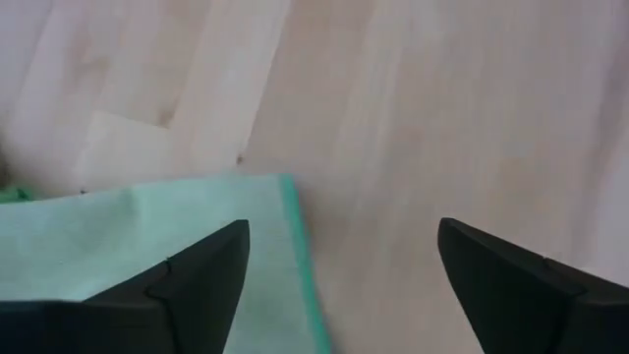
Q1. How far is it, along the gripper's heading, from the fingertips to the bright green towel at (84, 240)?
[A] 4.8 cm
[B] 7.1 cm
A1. [A] 4.8 cm

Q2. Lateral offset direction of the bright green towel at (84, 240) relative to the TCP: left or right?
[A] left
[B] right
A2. [A] left

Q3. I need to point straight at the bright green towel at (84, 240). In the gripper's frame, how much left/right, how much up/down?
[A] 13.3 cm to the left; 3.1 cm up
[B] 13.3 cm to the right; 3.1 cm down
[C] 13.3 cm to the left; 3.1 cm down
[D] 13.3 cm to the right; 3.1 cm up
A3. [C] 13.3 cm to the left; 3.1 cm down

